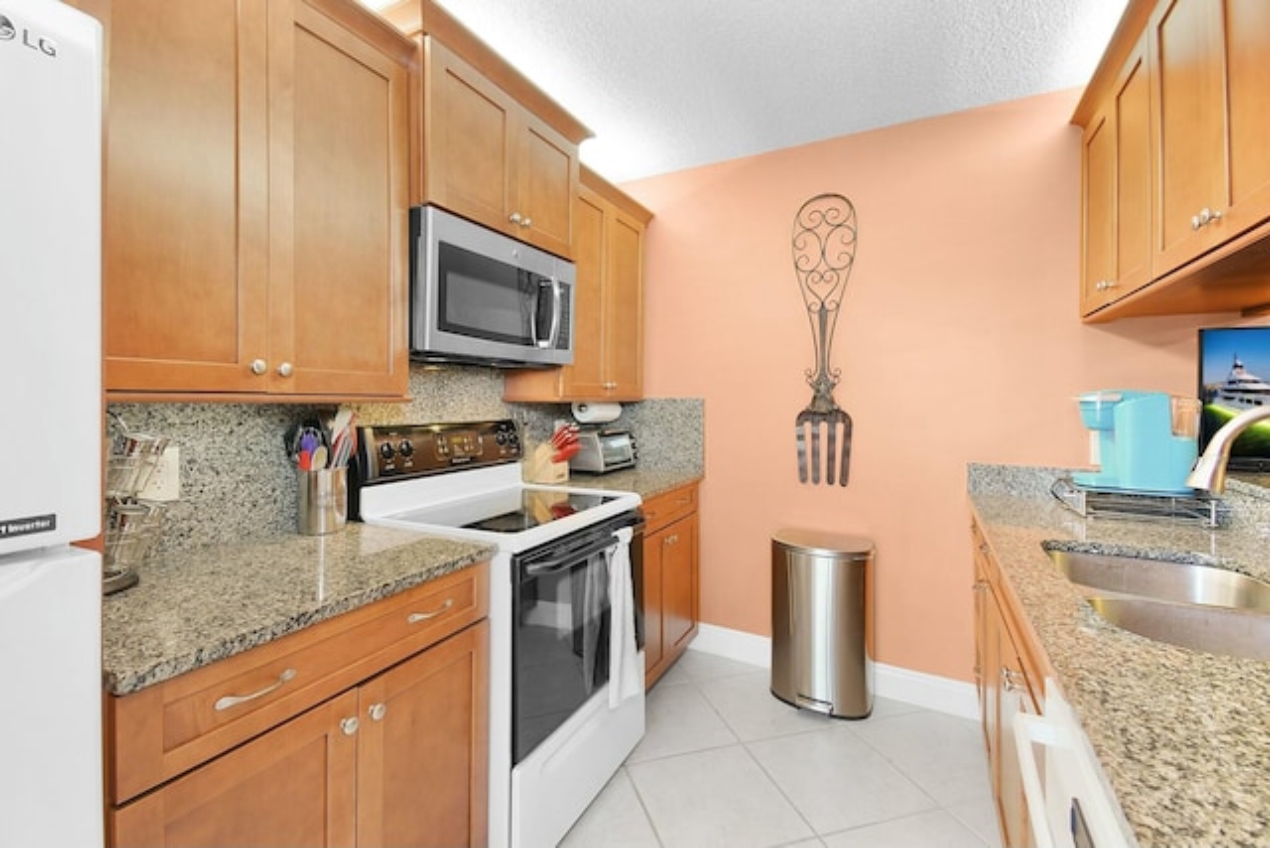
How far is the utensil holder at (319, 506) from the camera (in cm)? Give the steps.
Edges: (322, 468), (322, 535)
Physical size ≈ 18.5 cm
Size in the image = 535 - 468 = 67 px
Focal length ≈ 550 px
Depth = focal length · physical size / size in the image = 550 · 18.5 / 67 = 151.9 cm
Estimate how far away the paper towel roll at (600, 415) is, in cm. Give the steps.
Edges: (571, 413), (622, 413)
Physical size ≈ 25.9 cm
Size in the image = 622 - 571 = 51 px
Depth = focal length · physical size / size in the image = 550 · 25.9 / 51 = 279.3 cm
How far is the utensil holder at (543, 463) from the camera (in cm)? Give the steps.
Edges: (522, 464), (568, 464)
Physical size ≈ 20.6 cm
Size in the image = 568 - 522 = 46 px
Depth = focal length · physical size / size in the image = 550 · 20.6 / 46 = 246.3 cm
